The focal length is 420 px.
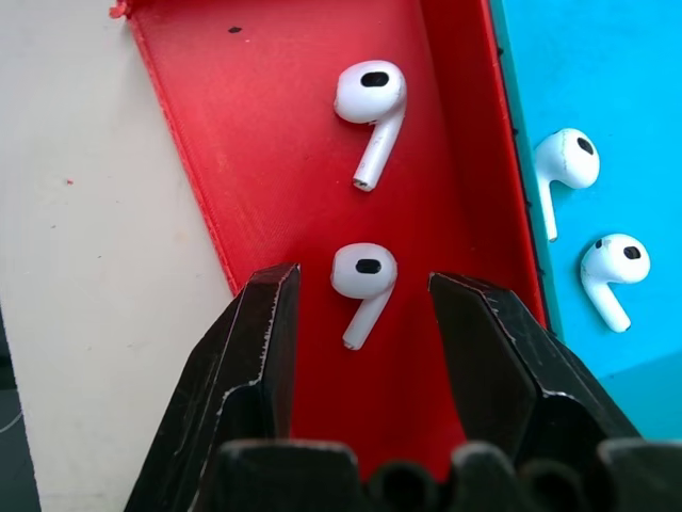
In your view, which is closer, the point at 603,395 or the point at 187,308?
the point at 603,395

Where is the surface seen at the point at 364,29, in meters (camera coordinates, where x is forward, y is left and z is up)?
(0.109, -0.008, 0.059)

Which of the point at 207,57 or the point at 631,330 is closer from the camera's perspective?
the point at 207,57

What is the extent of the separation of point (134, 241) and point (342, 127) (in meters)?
0.065

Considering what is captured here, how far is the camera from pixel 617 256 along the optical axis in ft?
0.391

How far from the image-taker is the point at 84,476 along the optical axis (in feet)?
0.418

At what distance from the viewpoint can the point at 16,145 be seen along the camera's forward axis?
0.109m

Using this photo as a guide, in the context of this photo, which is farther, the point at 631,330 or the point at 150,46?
the point at 631,330

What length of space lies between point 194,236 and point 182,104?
35mm

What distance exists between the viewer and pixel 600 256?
122 millimetres

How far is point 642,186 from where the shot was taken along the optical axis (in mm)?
125

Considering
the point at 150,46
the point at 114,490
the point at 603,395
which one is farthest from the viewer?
the point at 114,490

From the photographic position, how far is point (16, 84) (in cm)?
10.6

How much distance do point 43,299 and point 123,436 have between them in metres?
0.047

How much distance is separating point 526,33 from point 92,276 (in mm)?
137

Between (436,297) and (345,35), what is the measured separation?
7.2cm

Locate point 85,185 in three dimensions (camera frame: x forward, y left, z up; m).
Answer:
(0.112, 0.067, 0.018)

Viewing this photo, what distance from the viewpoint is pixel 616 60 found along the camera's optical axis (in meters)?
0.118

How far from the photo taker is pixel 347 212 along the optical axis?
0.118m

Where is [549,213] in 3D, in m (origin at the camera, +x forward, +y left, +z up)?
(0.117, -0.060, 0.011)

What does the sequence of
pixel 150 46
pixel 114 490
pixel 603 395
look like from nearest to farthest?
pixel 603 395 < pixel 150 46 < pixel 114 490

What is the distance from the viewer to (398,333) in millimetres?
123

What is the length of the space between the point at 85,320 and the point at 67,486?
55mm
